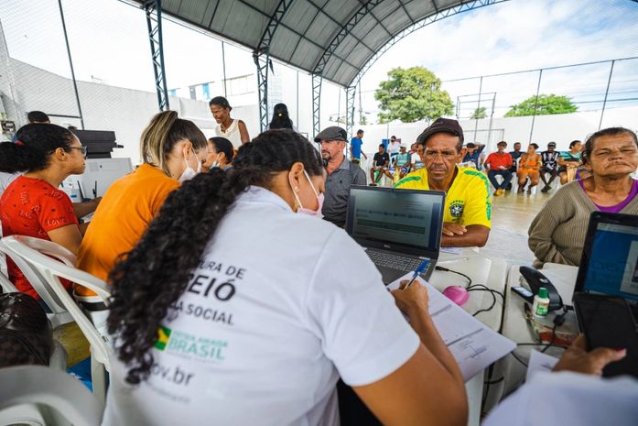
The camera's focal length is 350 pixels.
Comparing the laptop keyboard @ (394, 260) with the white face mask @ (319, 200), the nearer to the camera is the white face mask.
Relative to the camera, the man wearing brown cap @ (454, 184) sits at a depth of 1457 mm.
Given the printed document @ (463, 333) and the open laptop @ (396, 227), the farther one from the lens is the open laptop.
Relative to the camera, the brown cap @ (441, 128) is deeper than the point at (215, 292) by 830 mm.
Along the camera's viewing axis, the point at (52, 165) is 1360 mm out.
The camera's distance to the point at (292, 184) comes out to 814 mm.
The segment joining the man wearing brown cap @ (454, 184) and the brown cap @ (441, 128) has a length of 238 mm.
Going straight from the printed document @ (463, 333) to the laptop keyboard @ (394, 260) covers 398 mm.
